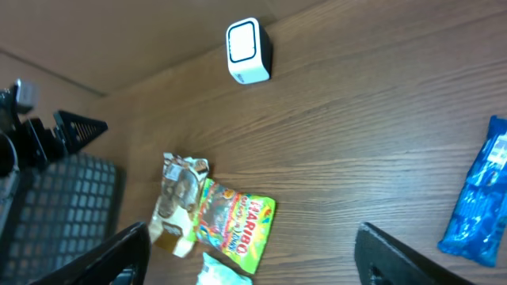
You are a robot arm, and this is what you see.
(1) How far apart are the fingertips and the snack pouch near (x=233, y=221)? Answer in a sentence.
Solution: The distance separating the snack pouch near (x=233, y=221) from the fingertips is 0.444 m.
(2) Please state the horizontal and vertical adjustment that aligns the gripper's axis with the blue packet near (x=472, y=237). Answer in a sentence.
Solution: The in-plane displacement from the gripper axis to the blue packet near (x=472, y=237) amounts to 0.276 m right and 0.170 m down.
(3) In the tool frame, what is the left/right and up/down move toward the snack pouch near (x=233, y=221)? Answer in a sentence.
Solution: Aligning the claw with the snack pouch near (x=233, y=221) in the gripper's own frame takes 0.038 m left and 0.291 m down.
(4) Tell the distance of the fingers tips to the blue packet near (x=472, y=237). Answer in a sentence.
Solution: The blue packet near (x=472, y=237) is located 0.367 m from the end effector's fingertips.
